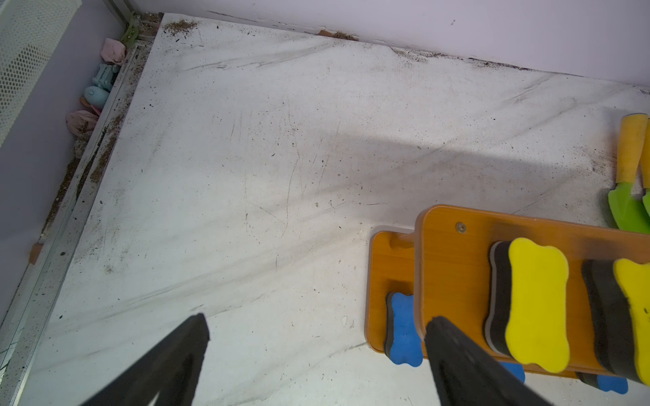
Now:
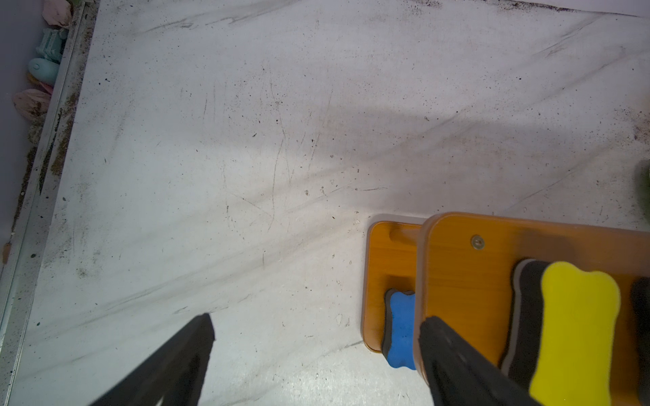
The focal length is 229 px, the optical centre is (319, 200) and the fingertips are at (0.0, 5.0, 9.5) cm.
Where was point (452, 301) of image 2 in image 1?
[443, 273]
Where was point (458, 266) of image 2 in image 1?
[447, 246]
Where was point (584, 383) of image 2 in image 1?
[546, 330]
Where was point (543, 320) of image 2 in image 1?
[512, 281]
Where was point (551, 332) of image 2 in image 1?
[519, 290]
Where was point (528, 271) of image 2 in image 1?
[500, 248]
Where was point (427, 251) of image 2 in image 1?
[422, 233]
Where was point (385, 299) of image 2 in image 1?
[387, 301]
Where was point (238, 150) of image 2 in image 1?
[258, 166]
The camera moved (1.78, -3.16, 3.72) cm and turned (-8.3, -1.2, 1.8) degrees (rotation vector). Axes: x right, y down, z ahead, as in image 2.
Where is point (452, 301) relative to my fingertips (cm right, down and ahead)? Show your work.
Match in image 1: (443, 273)
Lens distortion: small
Corrected for the turn = (443, 273) rotated by (8.3, 1.2, -1.8) degrees = (447, 235)
Disparity in y = 235 - 301 = -66 px
Pixels from centre = 235 - 200 = 35 px
Depth = (focal length * move down - pixels from centre * move ahead) / disparity = (229 * (-3.16) - 35 * 3.72) / (-66) = (-723.64 - 130.2) / (-66) = -853.84 / (-66) = 12.9 cm
Right of the camera ≈ 7.5 cm
Down from the camera ≈ 5.4 cm
From the fingertips = (right, down, depth) - fingertips = (7.5, 5.4, 12.9) - (0.0, 5.0, 9.5) = (7.5, 0.4, 3.4) cm
Would closing now pinch that exact spot? no
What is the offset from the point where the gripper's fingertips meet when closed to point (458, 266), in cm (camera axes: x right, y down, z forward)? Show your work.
Match in image 1: (447, 246)
Lens distortion: small
Corrected for the turn = (447, 246) rotated by (8.3, 1.2, -1.8) degrees = (452, 209)
Disparity in y = 209 - 266 = -57 px
Pixels from centre = 209 - 200 = 9 px
Depth = (focal length * move down - pixels from centre * move ahead) / disparity = (229 * (-3.16) - 9 * 3.72) / (-57) = (-723.64 - 33.48) / (-57) = -757.12 / (-57) = 13.3 cm
Right of the camera ≈ 8.1 cm
Down from the camera ≈ 3.6 cm
From the fingertips = (right, down, depth) - fingertips = (8.1, 3.6, 13.3) - (0.0, 5.0, 9.5) = (8.1, -1.4, 3.8) cm
Would closing now pinch that exact spot? no
